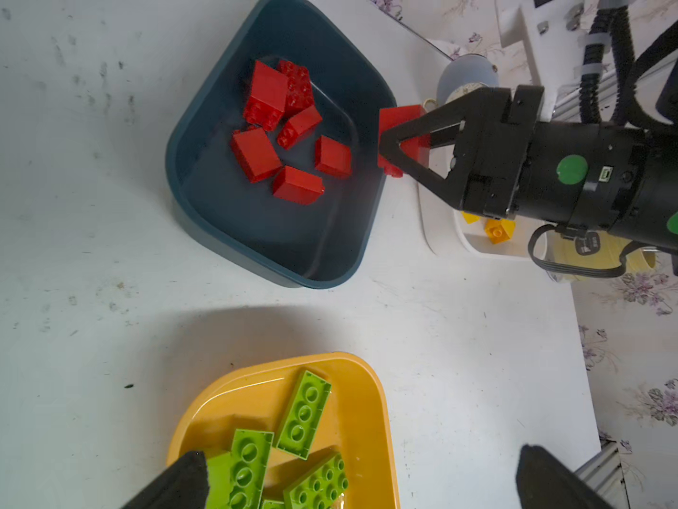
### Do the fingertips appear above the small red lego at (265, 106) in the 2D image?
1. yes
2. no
2. no

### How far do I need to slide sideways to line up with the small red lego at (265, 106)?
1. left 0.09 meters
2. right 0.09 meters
1. left 0.09 meters

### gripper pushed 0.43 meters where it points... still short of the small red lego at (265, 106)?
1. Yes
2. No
2. No

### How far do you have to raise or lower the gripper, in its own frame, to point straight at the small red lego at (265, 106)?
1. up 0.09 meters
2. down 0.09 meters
1. up 0.09 meters

